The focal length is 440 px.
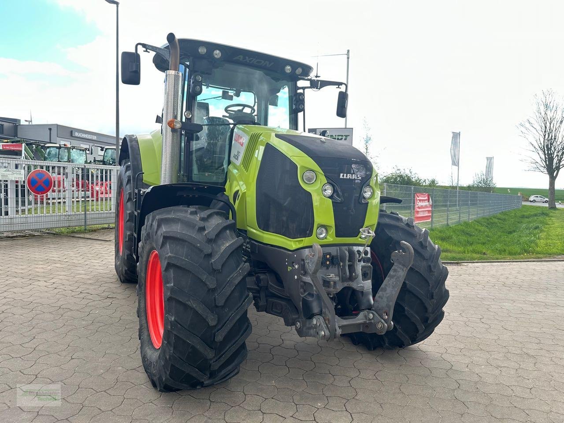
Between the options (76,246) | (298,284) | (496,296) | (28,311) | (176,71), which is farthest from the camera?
(76,246)

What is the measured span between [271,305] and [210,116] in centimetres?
192

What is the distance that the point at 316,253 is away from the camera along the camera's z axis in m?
2.93

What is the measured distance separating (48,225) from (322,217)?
29.5 feet

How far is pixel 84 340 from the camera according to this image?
4023mm

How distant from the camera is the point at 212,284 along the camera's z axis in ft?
9.32

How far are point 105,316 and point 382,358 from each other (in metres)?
2.90

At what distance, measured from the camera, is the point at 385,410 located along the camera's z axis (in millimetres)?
2969

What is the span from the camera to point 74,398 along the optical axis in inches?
118

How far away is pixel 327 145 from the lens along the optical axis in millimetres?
3516

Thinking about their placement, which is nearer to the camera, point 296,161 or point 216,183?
point 296,161

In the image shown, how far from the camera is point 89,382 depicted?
3.23 metres

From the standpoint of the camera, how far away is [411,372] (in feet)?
11.8

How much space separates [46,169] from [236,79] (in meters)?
7.53

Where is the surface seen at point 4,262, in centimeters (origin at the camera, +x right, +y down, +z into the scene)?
(-444, 81, 704)

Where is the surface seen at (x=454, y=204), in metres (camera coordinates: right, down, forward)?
(6.45, -0.27, 16.42)

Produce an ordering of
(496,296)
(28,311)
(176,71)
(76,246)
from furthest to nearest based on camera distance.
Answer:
(76,246) > (496,296) > (28,311) > (176,71)

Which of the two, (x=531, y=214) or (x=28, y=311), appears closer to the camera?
(x=28, y=311)

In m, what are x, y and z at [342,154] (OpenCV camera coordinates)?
(0.47, -0.44, 3.39)

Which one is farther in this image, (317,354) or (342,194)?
(317,354)

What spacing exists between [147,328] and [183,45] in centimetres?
251

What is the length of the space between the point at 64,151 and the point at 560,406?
73.7ft

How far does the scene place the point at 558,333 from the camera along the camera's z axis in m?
4.75
